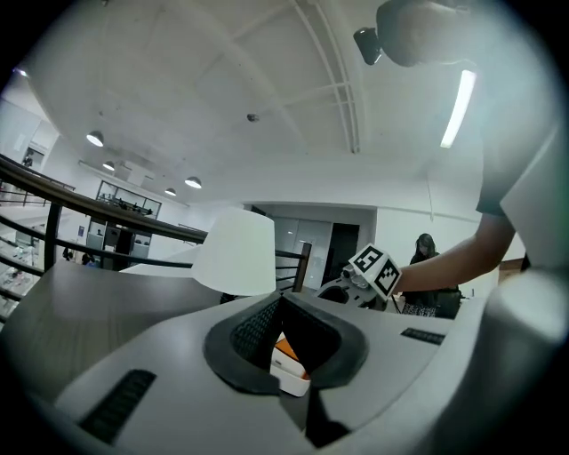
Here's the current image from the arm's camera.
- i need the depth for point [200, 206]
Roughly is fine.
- 569 cm
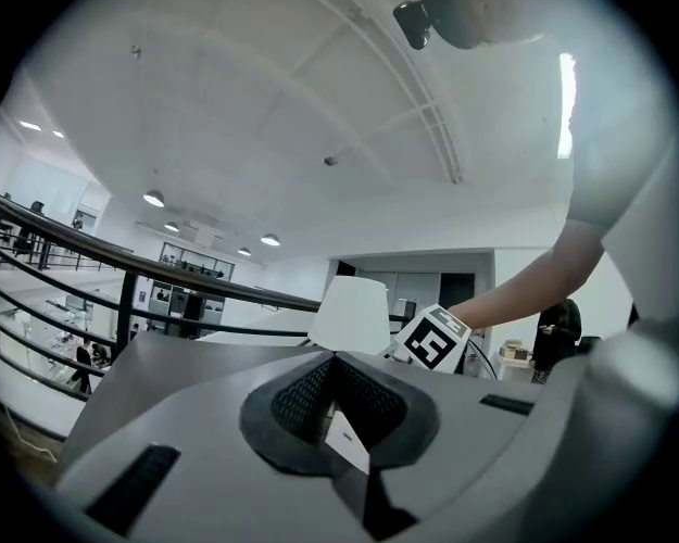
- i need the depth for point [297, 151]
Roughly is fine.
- 273 cm
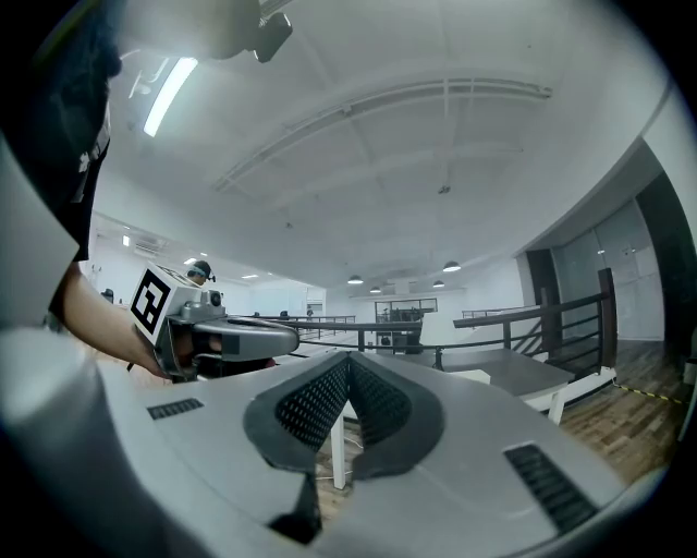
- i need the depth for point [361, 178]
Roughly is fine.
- 304 cm
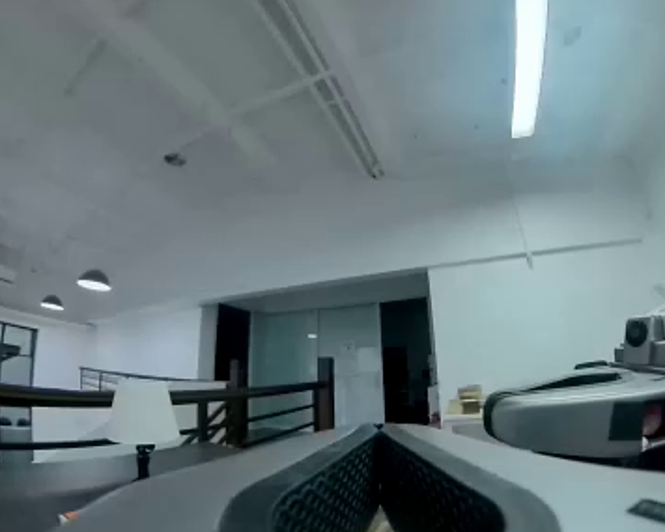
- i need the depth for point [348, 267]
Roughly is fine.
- 334 cm
